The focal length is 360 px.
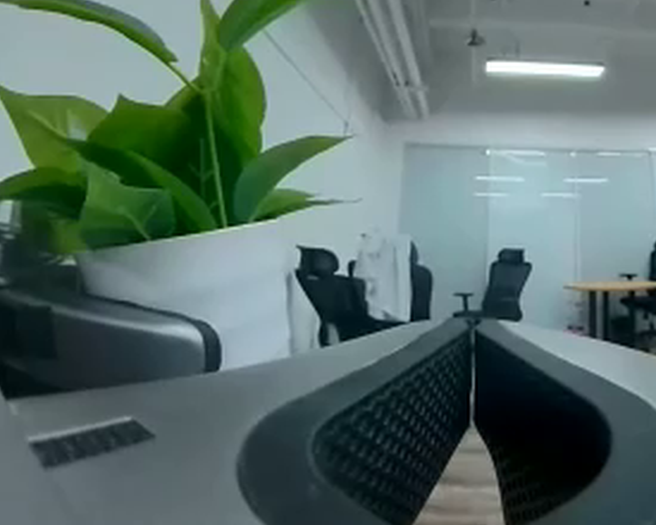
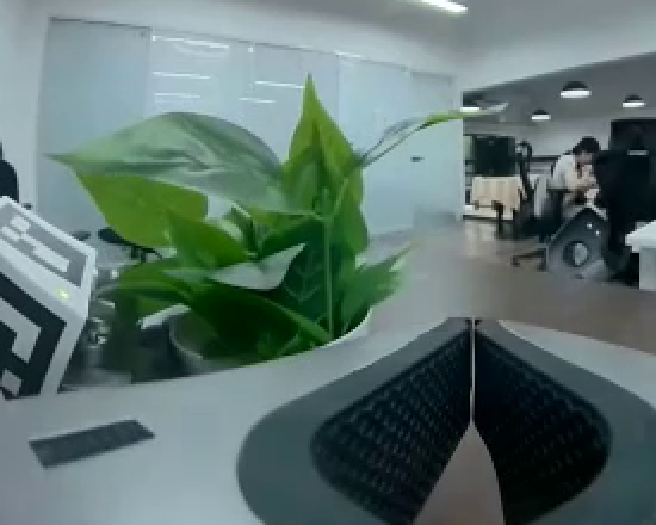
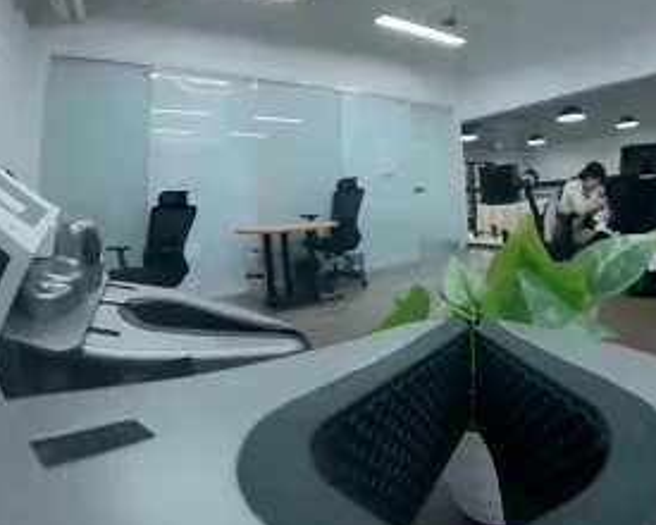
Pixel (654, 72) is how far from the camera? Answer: Approximately 2.37 metres.
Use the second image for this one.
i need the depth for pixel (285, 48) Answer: Approximately 3.89 metres.
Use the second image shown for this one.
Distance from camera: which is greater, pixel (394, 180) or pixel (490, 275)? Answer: Pixel (394, 180).
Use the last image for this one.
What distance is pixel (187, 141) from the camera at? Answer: Approximately 3.82 metres.
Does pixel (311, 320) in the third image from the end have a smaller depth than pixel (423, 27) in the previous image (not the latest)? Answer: Yes.
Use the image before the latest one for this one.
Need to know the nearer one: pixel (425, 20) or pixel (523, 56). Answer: Pixel (523, 56).
